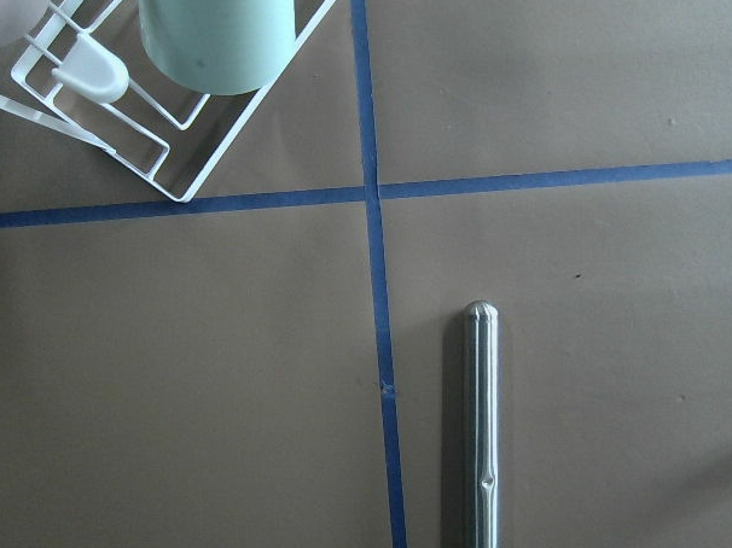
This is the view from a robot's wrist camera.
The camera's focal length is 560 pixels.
So how far away from us is the steel muddler at pixel [481, 433] in this picture? Answer in a sentence.
Answer:
The camera's distance to the steel muddler at pixel [481, 433] comes out to 36.8 cm.
Please give distance of the surface at [689, 540] from the steel muddler at pixel [481, 433]. Answer in a sentence.
Answer:
The direct distance between the surface at [689, 540] and the steel muddler at pixel [481, 433] works out to 17.9 cm.
Check whether the distance from the camera to the surface at [80, 360] is below 55 cm.
Answer:
Yes
Say the depth of the surface at [619, 281]. Answer in a sentence.
Answer:
From where the picture was taken, the surface at [619, 281] is about 38.2 cm away.
How far do you reckon the surface at [27, 10] is from the surface at [112, 385]? Reply in plain English.
Answer:
Straight-line distance, the surface at [27, 10] to the surface at [112, 385]: 22.4 cm.
For this image, is the camera closer to the surface at [689, 540] or not, when compared with the surface at [27, 10]?
Answer:
No
If I drew a straight line from the surface at [3, 488] to the surface at [619, 281], how long would it be? Answer in a sentence.
Answer:
The surface at [3, 488] and the surface at [619, 281] are 43.7 cm apart.
How far away from the viewer does the surface at [3, 488] sit? Answer in a sentence.
Answer:
The image puts the surface at [3, 488] at a depth of 37.2 cm.
